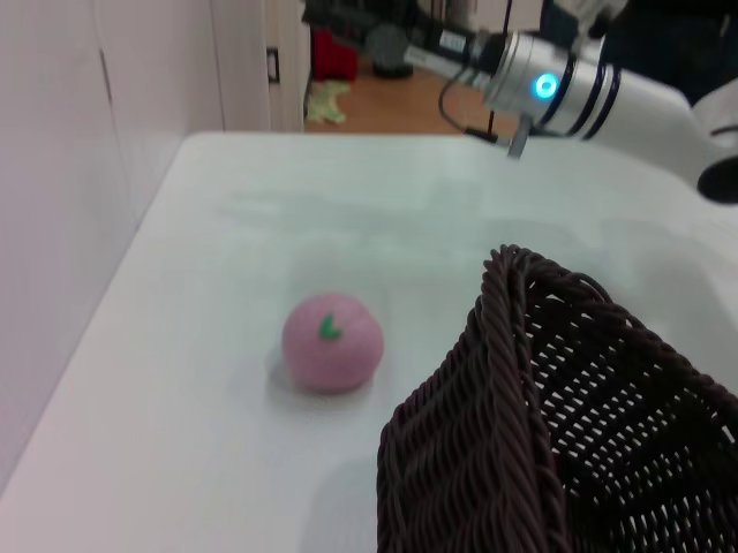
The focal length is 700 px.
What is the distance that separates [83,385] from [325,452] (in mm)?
174

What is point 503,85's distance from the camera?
1.595 feet

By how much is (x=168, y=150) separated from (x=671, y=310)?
483 mm

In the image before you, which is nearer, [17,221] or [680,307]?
[17,221]

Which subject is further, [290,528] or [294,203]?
[294,203]

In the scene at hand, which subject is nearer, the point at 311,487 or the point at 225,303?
the point at 311,487

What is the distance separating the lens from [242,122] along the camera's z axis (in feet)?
3.540

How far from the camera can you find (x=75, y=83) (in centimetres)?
47.3

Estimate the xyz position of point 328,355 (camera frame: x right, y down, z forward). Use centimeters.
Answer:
(-2.1, 4.8, 43.9)

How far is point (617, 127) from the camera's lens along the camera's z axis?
495 mm

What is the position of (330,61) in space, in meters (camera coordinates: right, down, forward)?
(-0.100, -0.707, 2.283)

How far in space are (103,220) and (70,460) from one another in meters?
0.190

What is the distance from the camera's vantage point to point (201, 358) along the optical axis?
1.644 feet

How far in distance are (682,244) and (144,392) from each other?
47.9cm

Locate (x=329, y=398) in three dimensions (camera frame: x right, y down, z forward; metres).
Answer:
(-0.021, 0.079, 0.469)

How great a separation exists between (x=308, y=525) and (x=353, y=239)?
0.974ft

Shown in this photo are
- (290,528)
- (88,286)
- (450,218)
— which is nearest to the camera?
(290,528)

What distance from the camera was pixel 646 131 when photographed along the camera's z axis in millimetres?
494

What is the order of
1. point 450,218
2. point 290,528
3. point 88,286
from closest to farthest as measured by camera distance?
point 290,528
point 88,286
point 450,218

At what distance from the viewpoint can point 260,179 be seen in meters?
0.715

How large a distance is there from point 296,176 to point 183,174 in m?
0.113

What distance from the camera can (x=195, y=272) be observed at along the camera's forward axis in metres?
0.583

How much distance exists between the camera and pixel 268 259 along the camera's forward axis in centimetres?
60.0
